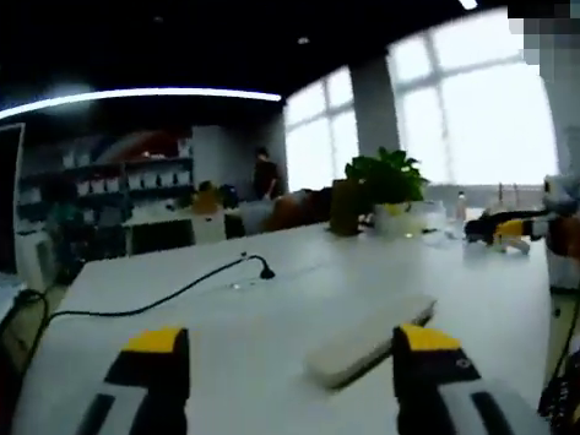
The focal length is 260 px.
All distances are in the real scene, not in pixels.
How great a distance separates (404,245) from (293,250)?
1.259 ft

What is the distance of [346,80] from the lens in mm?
3209

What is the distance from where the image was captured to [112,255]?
3712 mm

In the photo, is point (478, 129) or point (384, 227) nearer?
point (384, 227)

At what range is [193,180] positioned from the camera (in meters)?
4.771

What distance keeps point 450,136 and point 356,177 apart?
1.860 m

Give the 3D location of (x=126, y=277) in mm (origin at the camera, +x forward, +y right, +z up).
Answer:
(634, -481, -176)

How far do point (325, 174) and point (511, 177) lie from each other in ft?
8.628

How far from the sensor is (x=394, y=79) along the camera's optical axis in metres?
2.597

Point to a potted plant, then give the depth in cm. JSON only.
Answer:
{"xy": [386, 180], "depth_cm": 102.9}

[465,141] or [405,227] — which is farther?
[465,141]

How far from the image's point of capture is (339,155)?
355.3cm

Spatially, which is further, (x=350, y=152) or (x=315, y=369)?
(x=350, y=152)

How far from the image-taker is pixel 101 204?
12.429 feet

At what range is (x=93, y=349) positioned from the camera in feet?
0.889

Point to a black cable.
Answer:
[161,300]

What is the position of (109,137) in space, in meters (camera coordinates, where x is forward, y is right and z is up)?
(3.835, -3.423, 1.510)

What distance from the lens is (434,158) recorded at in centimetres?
237.9

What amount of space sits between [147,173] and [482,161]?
514.6 centimetres
